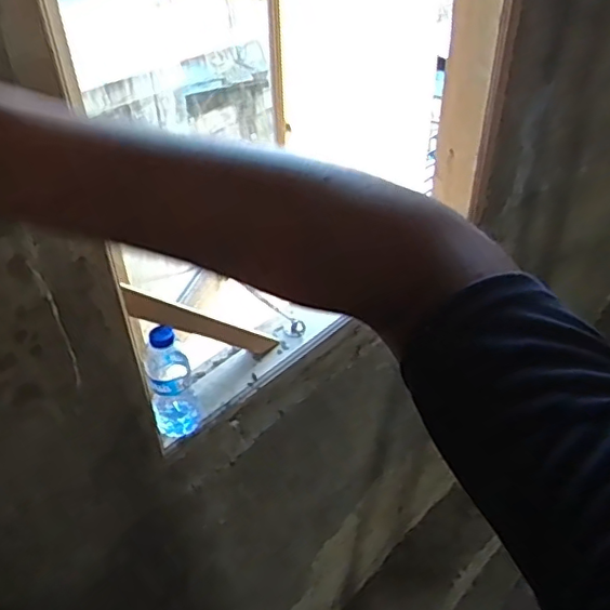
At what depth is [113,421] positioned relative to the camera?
0.69 meters

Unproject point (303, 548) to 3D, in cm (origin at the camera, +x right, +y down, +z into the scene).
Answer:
(-0.3, 48.5, 121.8)

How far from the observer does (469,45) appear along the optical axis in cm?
102.2

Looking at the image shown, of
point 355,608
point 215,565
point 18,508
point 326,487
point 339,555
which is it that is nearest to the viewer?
point 18,508

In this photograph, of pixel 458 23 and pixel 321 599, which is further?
pixel 321 599

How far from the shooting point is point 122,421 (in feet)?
2.30

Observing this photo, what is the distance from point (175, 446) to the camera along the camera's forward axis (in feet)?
2.70

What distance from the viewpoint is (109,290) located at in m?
0.63

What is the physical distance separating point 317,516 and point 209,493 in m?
0.38

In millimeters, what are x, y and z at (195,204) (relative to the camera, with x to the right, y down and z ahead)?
(-61, -55, 339)

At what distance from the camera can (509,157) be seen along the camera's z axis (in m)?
1.17

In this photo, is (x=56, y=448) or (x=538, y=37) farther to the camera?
(x=538, y=37)

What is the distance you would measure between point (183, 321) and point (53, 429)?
21.8cm

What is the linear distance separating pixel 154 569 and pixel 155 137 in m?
0.71

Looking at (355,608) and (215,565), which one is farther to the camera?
(355,608)

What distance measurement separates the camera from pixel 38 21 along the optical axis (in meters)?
0.46

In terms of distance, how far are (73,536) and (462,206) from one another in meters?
0.90

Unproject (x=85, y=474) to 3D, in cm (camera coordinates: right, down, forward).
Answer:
(-24.6, 19.0, 68.7)

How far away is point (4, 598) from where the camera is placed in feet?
2.23

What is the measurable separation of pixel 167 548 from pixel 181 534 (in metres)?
0.03

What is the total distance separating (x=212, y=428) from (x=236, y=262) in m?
0.56

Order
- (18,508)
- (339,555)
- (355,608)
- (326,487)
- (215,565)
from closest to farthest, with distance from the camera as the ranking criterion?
(18,508), (215,565), (326,487), (339,555), (355,608)

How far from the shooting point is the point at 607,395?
0.28 meters
